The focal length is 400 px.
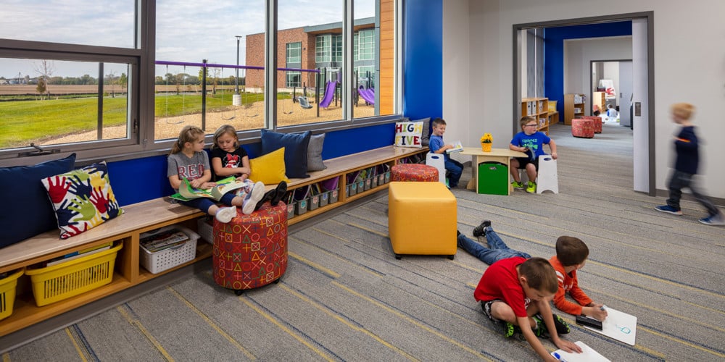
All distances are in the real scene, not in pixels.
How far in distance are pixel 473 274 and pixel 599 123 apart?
10.9 meters

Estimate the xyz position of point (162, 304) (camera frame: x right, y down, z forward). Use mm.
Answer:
(-1238, 764, 2449)

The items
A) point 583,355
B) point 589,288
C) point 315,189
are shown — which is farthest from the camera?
point 315,189

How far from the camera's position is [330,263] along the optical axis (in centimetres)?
301

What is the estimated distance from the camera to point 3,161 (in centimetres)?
233

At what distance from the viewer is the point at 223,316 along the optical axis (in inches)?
91.0

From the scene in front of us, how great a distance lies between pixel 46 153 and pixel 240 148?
4.25 feet

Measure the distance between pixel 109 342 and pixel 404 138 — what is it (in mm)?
4481

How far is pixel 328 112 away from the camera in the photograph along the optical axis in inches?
206

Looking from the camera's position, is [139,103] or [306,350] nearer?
[306,350]

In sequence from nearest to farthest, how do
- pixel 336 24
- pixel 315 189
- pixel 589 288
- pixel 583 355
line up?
pixel 583 355 < pixel 589 288 < pixel 315 189 < pixel 336 24

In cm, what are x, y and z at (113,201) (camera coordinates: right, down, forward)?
(-161, 13, 257)

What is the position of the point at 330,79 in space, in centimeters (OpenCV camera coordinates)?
(-43, -139, 543)

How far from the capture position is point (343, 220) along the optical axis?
4074mm

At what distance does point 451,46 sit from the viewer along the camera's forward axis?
20.4 ft

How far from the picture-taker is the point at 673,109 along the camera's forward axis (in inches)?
155

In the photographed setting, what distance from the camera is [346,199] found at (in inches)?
172

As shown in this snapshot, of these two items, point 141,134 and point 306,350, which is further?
point 141,134

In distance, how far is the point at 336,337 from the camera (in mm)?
2115

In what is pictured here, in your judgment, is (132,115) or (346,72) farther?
(346,72)

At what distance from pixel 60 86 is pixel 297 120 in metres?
2.32

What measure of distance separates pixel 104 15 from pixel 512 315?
10.8 ft

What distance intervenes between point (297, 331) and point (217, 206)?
109 centimetres
